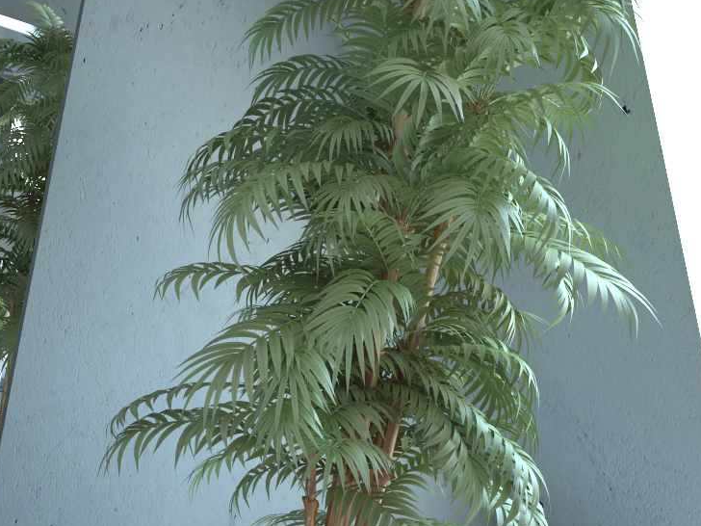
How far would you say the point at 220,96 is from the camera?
104 inches

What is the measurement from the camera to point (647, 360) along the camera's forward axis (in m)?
2.52

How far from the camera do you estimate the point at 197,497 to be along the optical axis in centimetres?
271

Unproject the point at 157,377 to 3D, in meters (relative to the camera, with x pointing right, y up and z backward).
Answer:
(-0.59, -0.35, -2.59)

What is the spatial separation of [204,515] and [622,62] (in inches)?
72.1

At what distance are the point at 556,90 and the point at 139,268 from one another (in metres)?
1.48

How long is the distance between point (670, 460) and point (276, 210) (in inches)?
68.9

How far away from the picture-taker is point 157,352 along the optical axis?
2.58m

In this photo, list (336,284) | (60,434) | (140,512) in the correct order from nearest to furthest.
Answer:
(336,284), (60,434), (140,512)

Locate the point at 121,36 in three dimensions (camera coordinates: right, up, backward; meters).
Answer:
(-0.66, 0.65, -2.42)

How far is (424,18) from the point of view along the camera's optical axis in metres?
1.66

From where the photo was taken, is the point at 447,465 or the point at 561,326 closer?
the point at 447,465

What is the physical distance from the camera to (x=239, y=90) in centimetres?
267

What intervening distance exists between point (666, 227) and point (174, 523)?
5.57 ft

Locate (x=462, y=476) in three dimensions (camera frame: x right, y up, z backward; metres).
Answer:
(0.19, -0.37, -1.50)

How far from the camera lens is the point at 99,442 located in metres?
2.49

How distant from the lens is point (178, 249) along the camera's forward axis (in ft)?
8.51

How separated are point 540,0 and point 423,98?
0.34m

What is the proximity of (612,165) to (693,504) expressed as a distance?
3.66 feet

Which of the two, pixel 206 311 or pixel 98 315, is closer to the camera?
pixel 98 315

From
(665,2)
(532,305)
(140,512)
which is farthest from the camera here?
(532,305)

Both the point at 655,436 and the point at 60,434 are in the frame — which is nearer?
the point at 60,434

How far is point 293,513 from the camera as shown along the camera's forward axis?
1.91 meters
